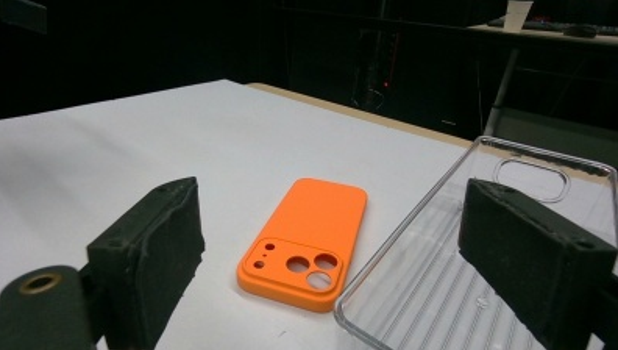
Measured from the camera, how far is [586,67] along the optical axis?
1.412 m

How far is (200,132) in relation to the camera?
475 millimetres

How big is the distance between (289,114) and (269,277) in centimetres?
37.0

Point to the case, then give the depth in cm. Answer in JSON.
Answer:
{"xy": [308, 241], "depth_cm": 26.5}

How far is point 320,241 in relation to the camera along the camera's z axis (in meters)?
0.266

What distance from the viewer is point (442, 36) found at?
1104mm

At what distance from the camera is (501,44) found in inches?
40.85

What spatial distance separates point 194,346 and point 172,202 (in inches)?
6.02

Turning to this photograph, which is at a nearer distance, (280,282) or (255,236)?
(280,282)

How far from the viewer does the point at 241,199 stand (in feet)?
1.096

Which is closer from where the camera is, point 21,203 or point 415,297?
point 415,297

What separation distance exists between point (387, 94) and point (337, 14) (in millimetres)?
994

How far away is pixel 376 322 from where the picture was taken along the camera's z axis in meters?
0.217

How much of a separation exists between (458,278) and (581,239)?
0.676 ft

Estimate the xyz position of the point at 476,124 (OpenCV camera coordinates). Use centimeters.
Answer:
(90.6, -27.4, 184.6)

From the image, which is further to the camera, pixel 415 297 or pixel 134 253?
pixel 415 297

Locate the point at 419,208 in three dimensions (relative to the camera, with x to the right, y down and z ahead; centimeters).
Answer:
(6.5, 2.0, 20.1)

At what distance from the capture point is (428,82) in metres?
1.946
